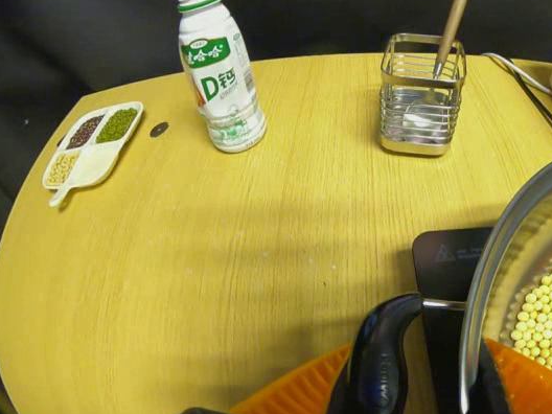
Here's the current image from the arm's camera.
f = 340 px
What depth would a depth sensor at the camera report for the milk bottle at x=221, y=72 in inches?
11.3
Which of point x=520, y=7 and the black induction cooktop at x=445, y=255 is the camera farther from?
point x=520, y=7
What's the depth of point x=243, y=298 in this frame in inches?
10.4
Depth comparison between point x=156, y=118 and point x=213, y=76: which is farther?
point x=156, y=118
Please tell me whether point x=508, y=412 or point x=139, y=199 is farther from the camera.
point x=139, y=199
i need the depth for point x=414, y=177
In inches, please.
11.5
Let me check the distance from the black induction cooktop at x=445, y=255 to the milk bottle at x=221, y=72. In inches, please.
10.1
